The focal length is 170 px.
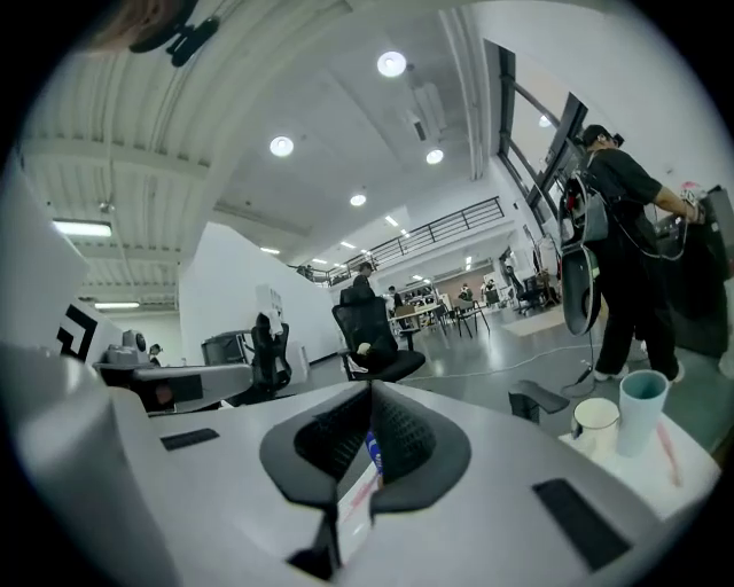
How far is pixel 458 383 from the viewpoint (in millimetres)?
1494

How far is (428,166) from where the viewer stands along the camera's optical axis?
513.9 cm

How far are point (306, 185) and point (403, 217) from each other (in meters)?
3.95

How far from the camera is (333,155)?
14.378 ft

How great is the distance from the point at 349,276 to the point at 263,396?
6555mm

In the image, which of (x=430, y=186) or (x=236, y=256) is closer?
(x=236, y=256)

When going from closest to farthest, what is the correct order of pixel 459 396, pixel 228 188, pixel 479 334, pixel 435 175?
1. pixel 459 396
2. pixel 479 334
3. pixel 228 188
4. pixel 435 175

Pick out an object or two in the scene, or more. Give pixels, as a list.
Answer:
- toothbrush [669,452]
- white cup [595,423]

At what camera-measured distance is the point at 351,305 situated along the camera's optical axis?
5.466ft

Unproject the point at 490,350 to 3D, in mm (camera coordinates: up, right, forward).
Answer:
(-719, 1590, 2054)

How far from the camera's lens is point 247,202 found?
197.51 inches

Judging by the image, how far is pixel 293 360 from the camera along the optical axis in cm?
304.0

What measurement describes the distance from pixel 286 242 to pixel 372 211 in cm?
448.7

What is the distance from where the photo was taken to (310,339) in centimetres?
447.3

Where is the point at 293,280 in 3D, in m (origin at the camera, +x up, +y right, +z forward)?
(0.481, -2.257, 4.609)

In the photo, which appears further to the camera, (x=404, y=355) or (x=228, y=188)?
(x=228, y=188)

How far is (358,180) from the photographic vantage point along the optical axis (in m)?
5.60

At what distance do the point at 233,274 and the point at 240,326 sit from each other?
3.441 feet
